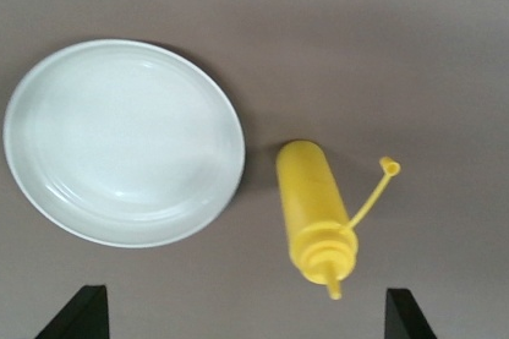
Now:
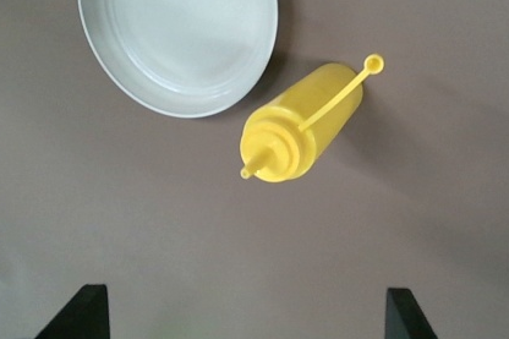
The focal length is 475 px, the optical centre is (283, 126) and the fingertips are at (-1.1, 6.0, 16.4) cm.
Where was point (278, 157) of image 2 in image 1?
[340, 263]
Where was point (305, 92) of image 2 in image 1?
[313, 192]
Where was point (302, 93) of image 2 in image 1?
[314, 195]
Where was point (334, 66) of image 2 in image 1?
[296, 146]
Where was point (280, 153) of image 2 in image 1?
[341, 260]
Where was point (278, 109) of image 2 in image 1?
[316, 226]
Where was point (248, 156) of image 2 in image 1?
[314, 272]
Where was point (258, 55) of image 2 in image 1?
[226, 160]
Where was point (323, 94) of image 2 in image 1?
[326, 187]
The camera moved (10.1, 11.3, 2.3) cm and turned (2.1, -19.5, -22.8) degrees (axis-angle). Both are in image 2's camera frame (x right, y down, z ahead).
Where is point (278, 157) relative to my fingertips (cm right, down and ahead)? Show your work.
Same point in image 1: (340, 263)
Lens distortion: small
Without the rotation = (340, 263) rotated by (-2.1, 19.5, 22.8) degrees = (445, 341)
Shift in y = 341 - 157 = 184 px
Pixels from centre = 341 - 126 = 215 px
Depth = (focal length · move down - pixels from centre · move ahead) / shift = (475 · 11.3 - 215 · 2.3) / 184 = (5367.5 - 494.5) / 184 = 4873 / 184 = 26.5 cm
Right of the camera = (x - centre x) · depth / focal length = (278 - 283) · 26.5 / 475 = -0.3 cm
Down from the camera = (y - centre y) · depth / focal length = (157 - 126) · 26.5 / 475 = 1.7 cm
From the fingertips = (right, down, depth) - fingertips = (-0.3, 1.7, 26.5) - (-1.1, 6.0, 16.4) = (0.8, -4.3, 10.1) cm
If I closed now, would that point be between the fingertips? no
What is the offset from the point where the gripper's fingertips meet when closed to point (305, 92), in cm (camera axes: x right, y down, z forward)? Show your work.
Same point in image 1: (313, 192)
Lens distortion: small
Without the rotation = (313, 192) rotated by (-2.1, 19.5, 22.8) degrees = (447, 256)
Shift in y = 256 - 92 = 164 px
Pixels from centre = 256 - 126 = 130 px
Depth = (focal length · move down - pixels from centre · move ahead) / shift = (475 · 11.3 - 130 · 2.3) / 164 = (5367.5 - 299) / 164 = 5068.5 / 164 = 30.9 cm
Right of the camera = (x - centre x) · depth / focal length = (305 - 283) · 30.9 / 475 = 1.4 cm
Down from the camera = (y - centre y) · depth / focal length = (92 - 126) · 30.9 / 475 = -2.2 cm
From the fingertips = (right, down, depth) - fingertips = (1.4, -2.2, 30.9) - (-1.1, 6.0, 16.4) = (2.5, -8.2, 14.5) cm
If I closed now, would that point be between the fingertips? no
